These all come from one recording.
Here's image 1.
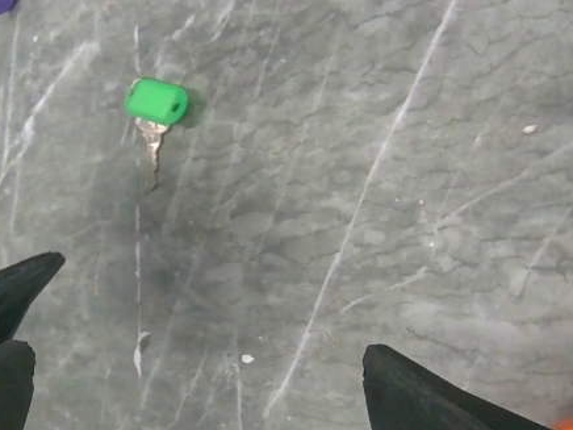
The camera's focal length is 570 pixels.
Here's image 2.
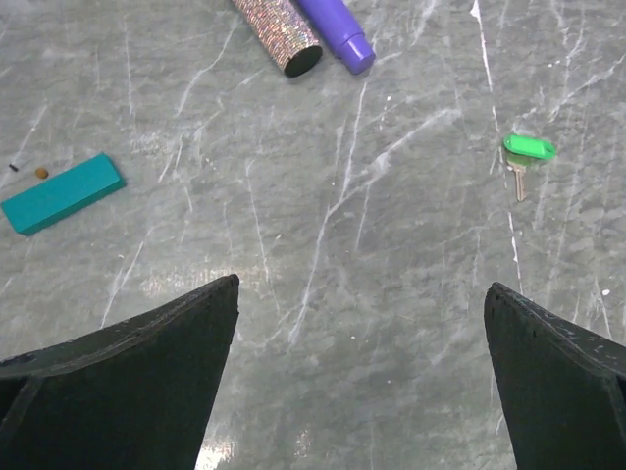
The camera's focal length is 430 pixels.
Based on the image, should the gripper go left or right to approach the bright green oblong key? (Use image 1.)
left
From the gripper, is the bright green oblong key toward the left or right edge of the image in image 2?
right
